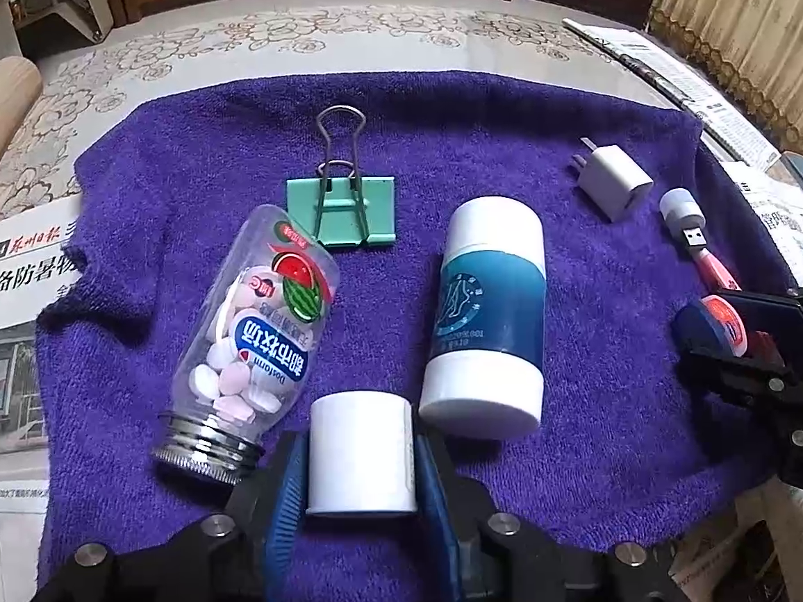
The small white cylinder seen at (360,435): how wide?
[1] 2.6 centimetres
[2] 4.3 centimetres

[1]

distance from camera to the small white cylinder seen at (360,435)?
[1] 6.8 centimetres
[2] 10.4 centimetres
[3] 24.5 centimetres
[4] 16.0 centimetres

[2]

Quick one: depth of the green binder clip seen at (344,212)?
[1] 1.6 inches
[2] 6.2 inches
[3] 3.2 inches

[2]

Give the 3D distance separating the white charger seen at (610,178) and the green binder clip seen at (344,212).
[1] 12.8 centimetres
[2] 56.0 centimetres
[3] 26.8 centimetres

[1]

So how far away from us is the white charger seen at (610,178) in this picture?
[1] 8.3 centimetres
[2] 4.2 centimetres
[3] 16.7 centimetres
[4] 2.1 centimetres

[3]

